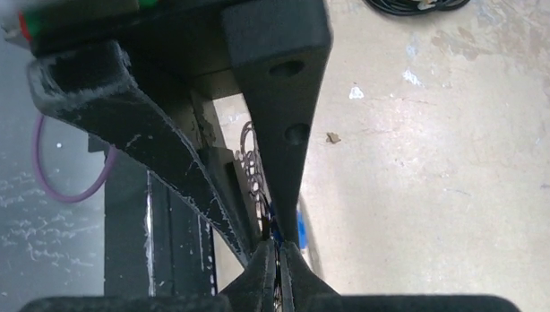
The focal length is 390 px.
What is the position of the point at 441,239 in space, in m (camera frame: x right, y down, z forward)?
(0.176, 0.089, 0.406)

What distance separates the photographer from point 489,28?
19.00 inches

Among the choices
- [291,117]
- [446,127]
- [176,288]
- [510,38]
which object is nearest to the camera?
[291,117]

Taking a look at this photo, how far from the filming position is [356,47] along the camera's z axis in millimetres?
476

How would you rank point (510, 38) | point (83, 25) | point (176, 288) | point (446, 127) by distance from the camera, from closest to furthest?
point (83, 25)
point (176, 288)
point (446, 127)
point (510, 38)

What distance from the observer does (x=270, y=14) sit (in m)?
0.078

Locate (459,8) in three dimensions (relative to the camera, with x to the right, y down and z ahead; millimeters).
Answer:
(236, -188, 492)

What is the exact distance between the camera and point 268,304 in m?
0.075

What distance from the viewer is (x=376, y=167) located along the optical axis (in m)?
0.431

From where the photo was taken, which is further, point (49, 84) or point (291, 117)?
point (291, 117)

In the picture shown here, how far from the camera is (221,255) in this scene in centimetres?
40.6

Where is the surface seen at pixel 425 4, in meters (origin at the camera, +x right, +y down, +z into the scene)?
(0.177, -0.177, 0.454)

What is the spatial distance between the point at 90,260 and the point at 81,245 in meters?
0.019

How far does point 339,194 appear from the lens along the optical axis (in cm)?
42.3

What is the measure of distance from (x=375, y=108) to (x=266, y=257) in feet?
1.227

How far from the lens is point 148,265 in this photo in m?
0.398

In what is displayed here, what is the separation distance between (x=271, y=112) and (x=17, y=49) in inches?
19.67

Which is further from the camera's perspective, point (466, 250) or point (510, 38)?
point (510, 38)

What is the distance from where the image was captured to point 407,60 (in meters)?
0.470

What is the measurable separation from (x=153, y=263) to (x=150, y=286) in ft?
0.075

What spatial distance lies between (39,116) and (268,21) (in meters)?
0.458

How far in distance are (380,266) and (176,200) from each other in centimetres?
22.6

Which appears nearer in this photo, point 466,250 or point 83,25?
point 83,25
